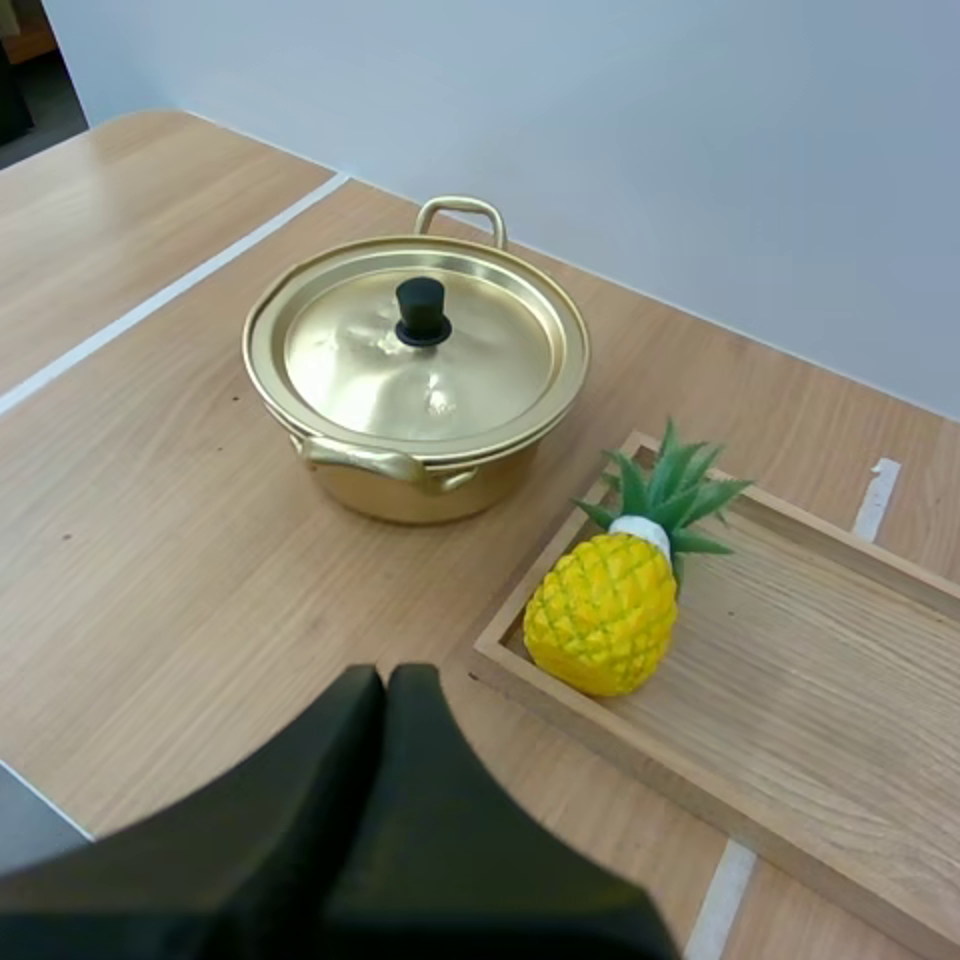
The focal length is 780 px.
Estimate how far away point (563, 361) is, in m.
0.382
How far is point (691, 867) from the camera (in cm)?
30.2
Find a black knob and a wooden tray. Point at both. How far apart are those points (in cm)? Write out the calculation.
Black knob: pixel (421, 309), depth: about 36.2 cm
Wooden tray: pixel (873, 703), depth: about 34.1 cm
Gap across the image: about 27.0 cm
Depth gap = 36.2 - 34.1 = 2.1 cm
Straight-line distance = sqrt(gap across the image^2 + depth gap^2) = sqrt(27.0^2 + 2.1^2) = 27.1 cm
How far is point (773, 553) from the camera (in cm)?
39.1
